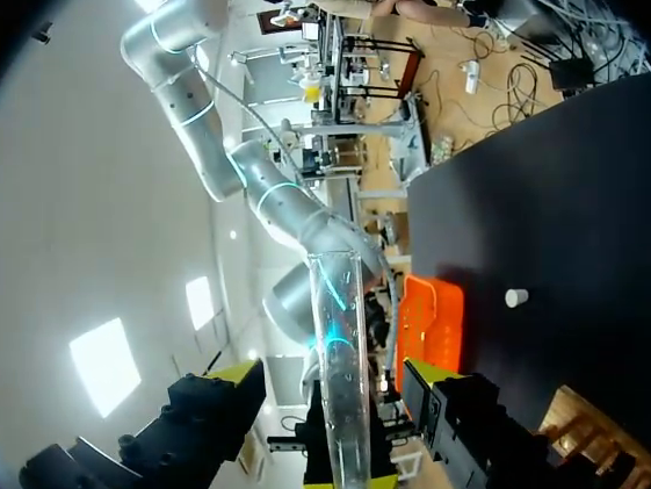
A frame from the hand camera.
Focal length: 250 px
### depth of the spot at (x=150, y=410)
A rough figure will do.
~137 cm

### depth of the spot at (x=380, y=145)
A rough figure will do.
~327 cm

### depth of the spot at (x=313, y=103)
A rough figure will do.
~498 cm

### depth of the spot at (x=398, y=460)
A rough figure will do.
~198 cm

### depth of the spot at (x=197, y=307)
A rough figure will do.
~277 cm

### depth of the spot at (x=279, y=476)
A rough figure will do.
~316 cm

